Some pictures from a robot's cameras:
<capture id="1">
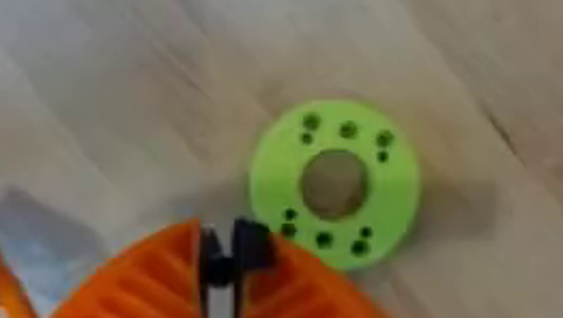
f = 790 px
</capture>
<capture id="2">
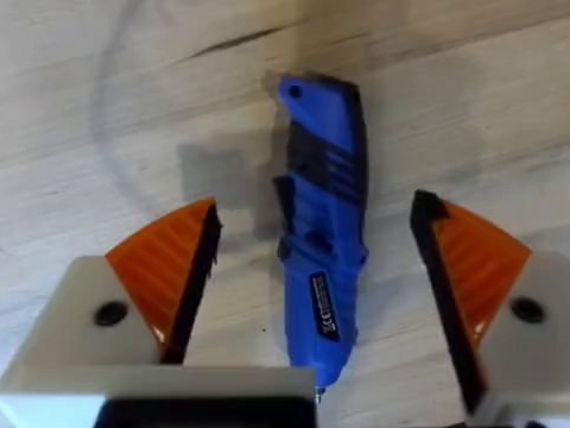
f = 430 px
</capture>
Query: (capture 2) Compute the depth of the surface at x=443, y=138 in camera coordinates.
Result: Approx. 26.7 centimetres
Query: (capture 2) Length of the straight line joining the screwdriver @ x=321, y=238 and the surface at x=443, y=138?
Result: Approx. 10.3 centimetres
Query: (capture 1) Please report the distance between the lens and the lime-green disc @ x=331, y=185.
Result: Approx. 41.8 centimetres
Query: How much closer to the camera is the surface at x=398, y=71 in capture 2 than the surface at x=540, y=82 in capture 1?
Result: 18.5 centimetres
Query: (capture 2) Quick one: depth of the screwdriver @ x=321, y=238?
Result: Approx. 24.4 centimetres
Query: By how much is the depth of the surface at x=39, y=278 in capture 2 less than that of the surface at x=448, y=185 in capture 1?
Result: 15.2 centimetres
